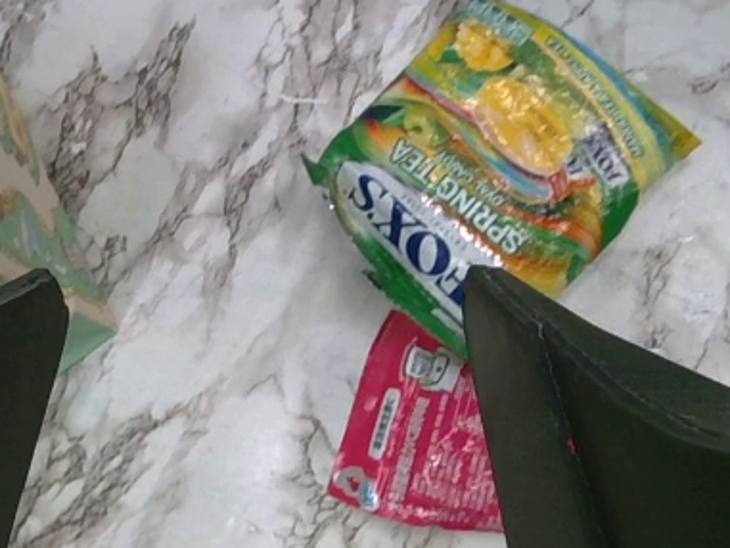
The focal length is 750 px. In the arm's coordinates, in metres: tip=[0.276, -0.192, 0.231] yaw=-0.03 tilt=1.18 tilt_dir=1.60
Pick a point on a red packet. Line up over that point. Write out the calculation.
Red packet: at (416, 432)
Where the gripper would land: (347, 363)
Gap right in the picture ~ 0.031 m
Gap up in the picture ~ -0.030 m
Picture right, in the arm's axes = (cos(yaw), sin(yaw)) = (cos(-0.03), sin(-0.03)) = (1.000, -0.030)
Picture up, in the arm's axes = (-sin(yaw), cos(yaw)) = (0.030, 1.000)
Move = gap right * picture right + gap up * picture up = 0.031 * (1.000, -0.030) + (-0.030) * (0.030, 1.000) = (0.030, -0.031) m
Target = tip + move = (0.276, -0.192) + (0.030, -0.031) = (0.306, -0.223) m
Length of the move = sqrt(0.030**2 + (-0.031)**2) = 0.043 m
Lined up to begin with (within 0.02 m)? 0.043 >= 0.02, so no
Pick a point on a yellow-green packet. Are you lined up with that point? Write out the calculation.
Yellow-green packet: at (502, 163)
Where the gripper would land: (347, 363)
Gap right in the picture ~ 0.075 m
Gap up in the picture ~ 0.084 m
Picture right, in the arm's axes = (cos(yaw), sin(yaw)) = (cos(-0.03), sin(-0.03)) = (1.000, -0.030)
Picture up, in the arm's axes = (-sin(yaw), cos(yaw)) = (0.030, 1.000)
Move = gap right * picture right + gap up * picture up = 0.075 * (1.000, -0.030) + 0.084 * (0.030, 1.000) = (0.078, 0.082) m
Target = tip + move = (0.276, -0.192) + (0.078, 0.082) = (0.354, -0.110) m
Length of the move = sqrt(0.078**2 + 0.082**2) = 0.113 m
Lined up (within 0.02 m)? 0.113 >= 0.02, so no
